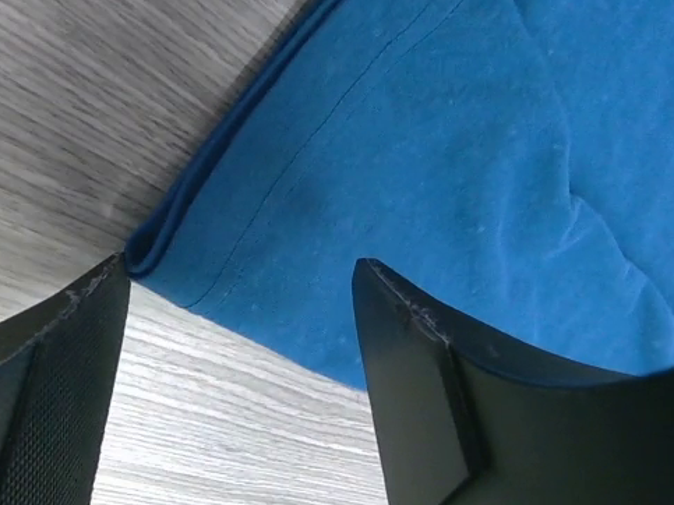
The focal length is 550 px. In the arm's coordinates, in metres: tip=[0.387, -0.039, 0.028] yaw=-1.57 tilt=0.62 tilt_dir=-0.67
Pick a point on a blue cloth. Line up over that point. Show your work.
Blue cloth: at (476, 120)
Spot straight below the gripper: (226, 247)
Offset right in the picture ≈ 0.088 m
Offset up in the picture ≈ 0.029 m
Picture right, in the arm's axes = (cos(yaw), sin(yaw)) = (cos(-1.57), sin(-1.57)) = (0.001, -1.000)
Picture up, in the arm's axes = (-sin(yaw), cos(yaw)) = (1.000, 0.001)
Move = offset right × picture right + offset up × picture up = 0.088 × (0.001, -1.000) + 0.029 × (1.000, 0.001) = (0.029, -0.088) m
New position = tip + move = (0.387, -0.039) + (0.029, -0.088) = (0.416, -0.127) m
Length of the move = √(0.029² + (-0.088)²) = 0.093 m
Already lined up (within 0.02 m)? 0.093 ≥ 0.02, so no
